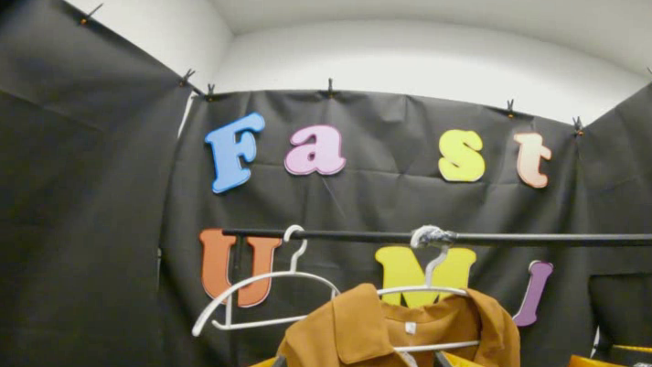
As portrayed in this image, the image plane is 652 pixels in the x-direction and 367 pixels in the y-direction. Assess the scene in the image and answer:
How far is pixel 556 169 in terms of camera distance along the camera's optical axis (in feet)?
2.869

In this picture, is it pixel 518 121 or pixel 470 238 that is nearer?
pixel 470 238

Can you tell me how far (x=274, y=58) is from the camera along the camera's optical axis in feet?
6.392

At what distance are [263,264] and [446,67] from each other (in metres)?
1.551

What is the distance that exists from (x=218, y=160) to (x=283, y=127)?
278mm

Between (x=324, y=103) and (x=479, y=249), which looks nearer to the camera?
(x=479, y=249)

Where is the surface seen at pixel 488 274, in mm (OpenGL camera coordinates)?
(506, -310, -782)

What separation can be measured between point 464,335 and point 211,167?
1.039 m

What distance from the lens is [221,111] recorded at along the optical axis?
1.176 m

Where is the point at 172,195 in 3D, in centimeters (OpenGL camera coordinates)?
(-57.7, -2.5, -99.9)

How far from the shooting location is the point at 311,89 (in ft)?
3.959

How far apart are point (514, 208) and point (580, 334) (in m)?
0.600

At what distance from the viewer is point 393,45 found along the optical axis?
1.743 metres

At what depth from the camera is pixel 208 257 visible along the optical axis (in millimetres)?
926

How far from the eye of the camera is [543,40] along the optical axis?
1565 mm

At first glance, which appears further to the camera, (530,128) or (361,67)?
(361,67)

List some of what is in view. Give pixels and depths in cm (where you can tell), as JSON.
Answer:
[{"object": "empty hanger", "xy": [261, 296]}, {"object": "black rail", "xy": [512, 239], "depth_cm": 29.2}, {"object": "white hanger", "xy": [428, 288]}]

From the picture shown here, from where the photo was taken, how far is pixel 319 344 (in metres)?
0.278
